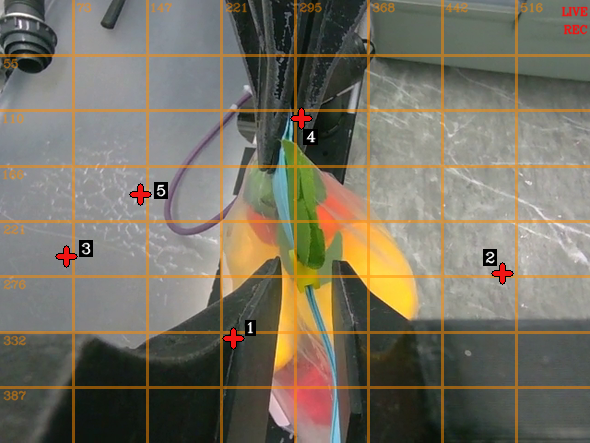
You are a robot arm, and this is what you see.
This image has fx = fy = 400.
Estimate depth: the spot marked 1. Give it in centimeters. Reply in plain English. In this image, the depth of the spot marked 1 is roughly 7.9 centimetres.
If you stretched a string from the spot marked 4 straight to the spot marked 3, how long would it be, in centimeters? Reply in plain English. Straight-line distance, the spot marked 4 to the spot marked 3: 44.5 centimetres.
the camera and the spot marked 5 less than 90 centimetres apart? Yes.
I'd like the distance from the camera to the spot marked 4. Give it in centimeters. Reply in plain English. The camera is separated from the spot marked 4 by 13.4 centimetres.
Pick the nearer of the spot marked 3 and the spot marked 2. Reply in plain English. Measured from the camera, the closer of the spot marked 3 and the spot marked 2 is the spot marked 2.
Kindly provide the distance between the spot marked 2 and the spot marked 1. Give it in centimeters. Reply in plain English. The spot marked 1 lies at a distance from the spot marked 2 of about 40.4 centimetres.
